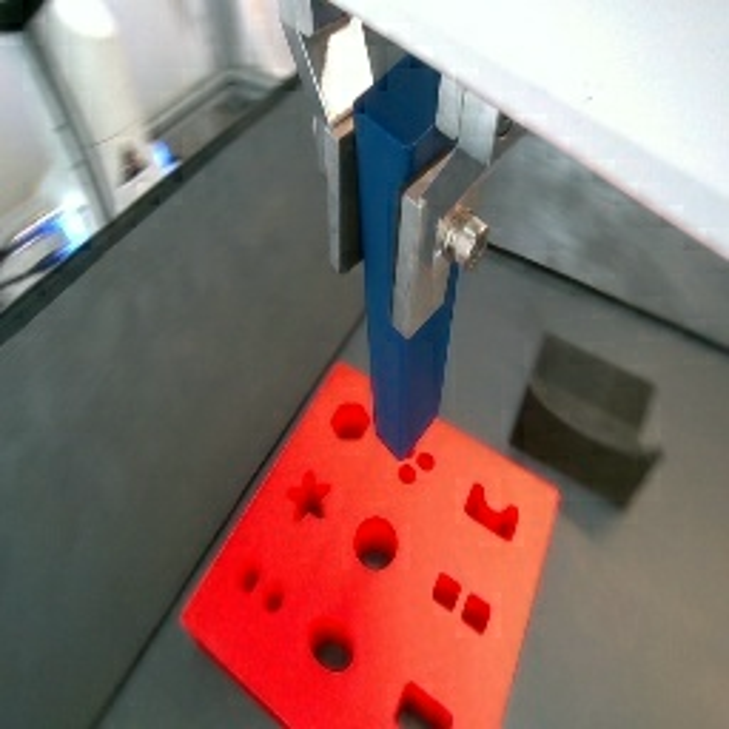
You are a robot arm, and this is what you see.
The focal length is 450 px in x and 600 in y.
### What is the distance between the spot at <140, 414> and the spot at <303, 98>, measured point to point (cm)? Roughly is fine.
34cm.

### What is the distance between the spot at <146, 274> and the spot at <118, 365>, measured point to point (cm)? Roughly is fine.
7cm.

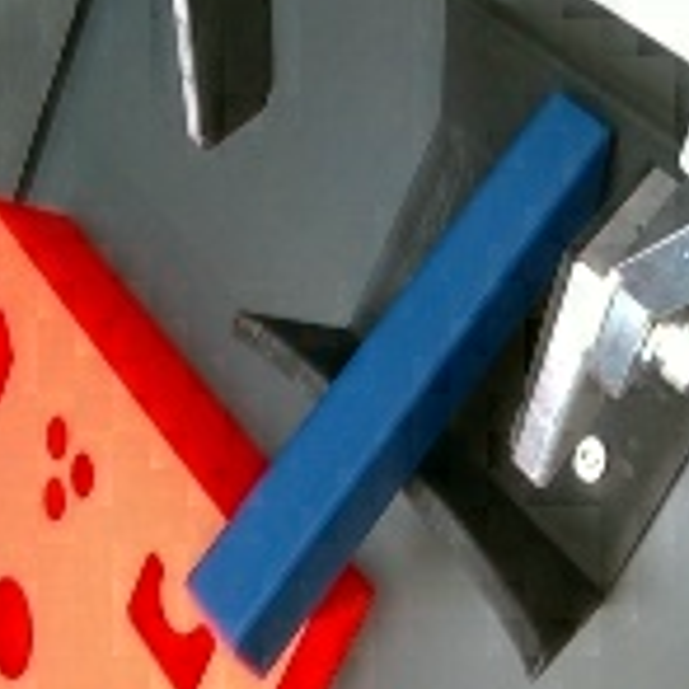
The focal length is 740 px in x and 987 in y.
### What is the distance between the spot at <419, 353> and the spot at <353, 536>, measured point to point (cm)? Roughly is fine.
4cm.

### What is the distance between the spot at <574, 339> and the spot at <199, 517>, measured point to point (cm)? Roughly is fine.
19cm.

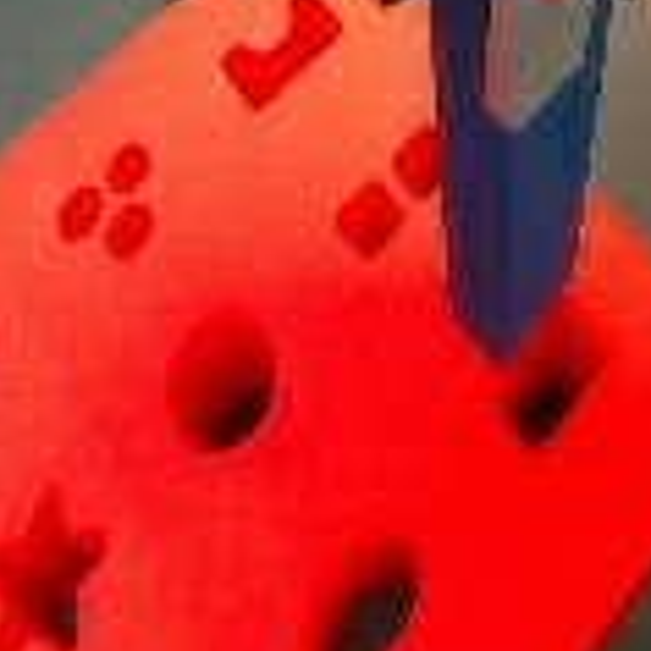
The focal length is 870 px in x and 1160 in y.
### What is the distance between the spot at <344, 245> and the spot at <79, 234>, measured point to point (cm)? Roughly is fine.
10cm.

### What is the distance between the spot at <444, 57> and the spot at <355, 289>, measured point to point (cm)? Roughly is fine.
13cm.

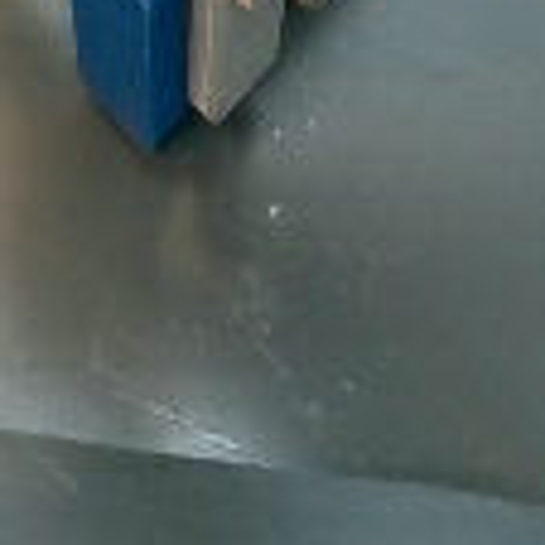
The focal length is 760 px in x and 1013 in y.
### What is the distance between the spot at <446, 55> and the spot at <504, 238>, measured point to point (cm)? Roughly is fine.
3cm.

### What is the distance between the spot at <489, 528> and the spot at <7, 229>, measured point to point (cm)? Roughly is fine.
9cm.

